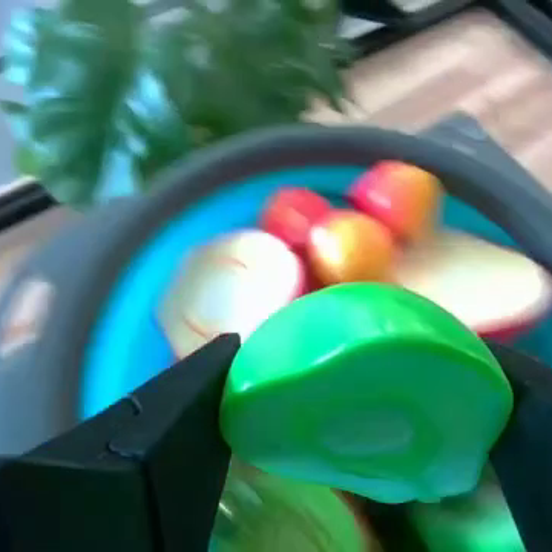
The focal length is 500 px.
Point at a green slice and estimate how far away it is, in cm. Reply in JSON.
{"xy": [368, 405], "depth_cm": 8.0}
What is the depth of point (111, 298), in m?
0.175
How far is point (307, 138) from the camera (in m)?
0.204
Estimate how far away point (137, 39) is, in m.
0.217
